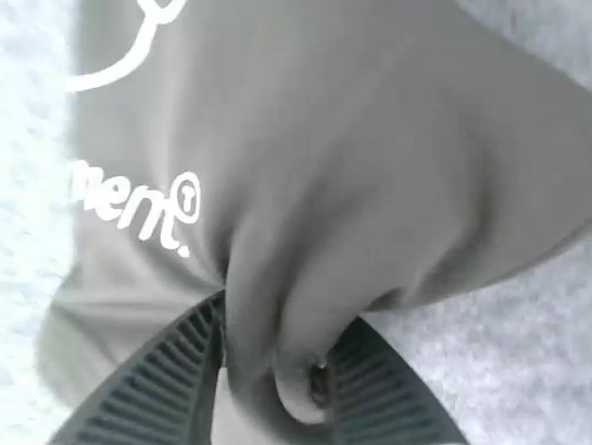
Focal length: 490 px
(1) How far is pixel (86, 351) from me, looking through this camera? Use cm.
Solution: 18.2 centimeters
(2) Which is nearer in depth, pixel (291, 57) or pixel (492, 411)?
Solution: Pixel (291, 57)
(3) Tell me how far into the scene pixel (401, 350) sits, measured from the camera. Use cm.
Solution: 17.4 centimeters
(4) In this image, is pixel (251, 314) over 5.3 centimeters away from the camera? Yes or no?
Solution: Yes
